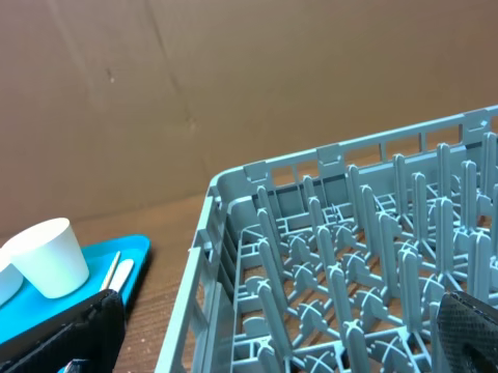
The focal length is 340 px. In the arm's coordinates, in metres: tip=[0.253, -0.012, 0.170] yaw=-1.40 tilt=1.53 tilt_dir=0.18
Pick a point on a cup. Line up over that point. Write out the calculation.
Cup: pixel (43, 249)
Spot straight below the gripper: below the picture
Error right in the picture ≈ -0.314 m
Error up in the picture ≈ 0.245 m
Picture right, in the arm's axes = (cos(yaw), sin(yaw)) = (cos(-1.40), sin(-1.40)) = (0.170, -0.985)
Picture up, in the arm's axes = (-sin(yaw), cos(yaw)) = (0.985, 0.170)
Move = error right × picture right + error up × picture up = -0.314 × (0.170, -0.985) + 0.245 × (0.985, 0.170) = (0.188, 0.351) m
Target = tip + move = (0.253, -0.012) + (0.188, 0.351) = (0.441, 0.339) m
Length of the move = √(0.188² + 0.351²) = 0.398 m
Lined up already (within 0.02 m)? 0.398 ≥ 0.02, so no
